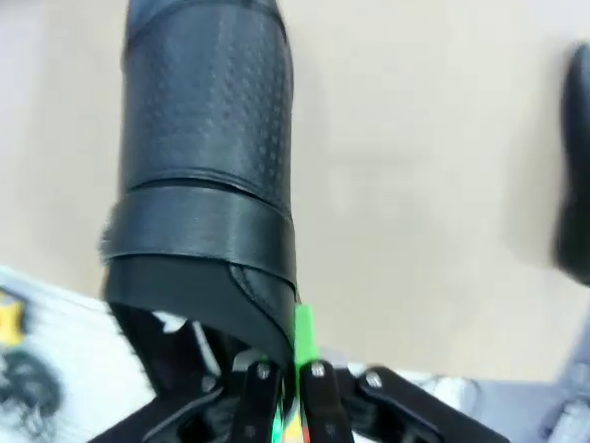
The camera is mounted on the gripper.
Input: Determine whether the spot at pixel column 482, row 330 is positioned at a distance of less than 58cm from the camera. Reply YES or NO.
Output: YES
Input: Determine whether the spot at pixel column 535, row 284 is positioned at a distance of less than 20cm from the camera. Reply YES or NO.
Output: NO
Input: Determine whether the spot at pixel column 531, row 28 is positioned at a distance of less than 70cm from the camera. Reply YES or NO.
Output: YES
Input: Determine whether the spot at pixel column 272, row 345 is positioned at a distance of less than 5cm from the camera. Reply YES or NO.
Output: NO
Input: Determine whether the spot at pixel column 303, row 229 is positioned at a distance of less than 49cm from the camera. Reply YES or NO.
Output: YES
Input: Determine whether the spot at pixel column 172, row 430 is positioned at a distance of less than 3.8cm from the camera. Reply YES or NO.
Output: NO
